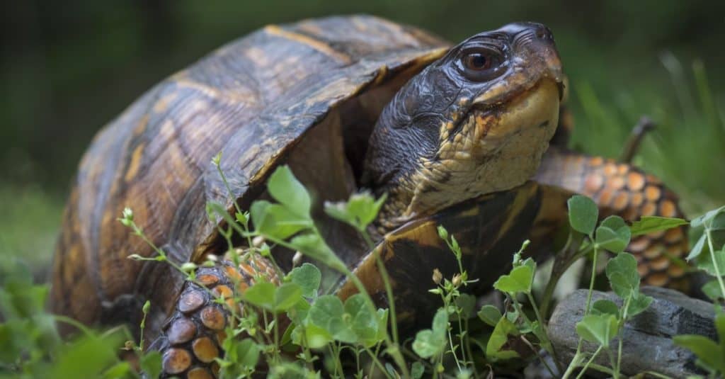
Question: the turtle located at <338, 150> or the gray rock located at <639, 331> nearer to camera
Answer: The gray rock

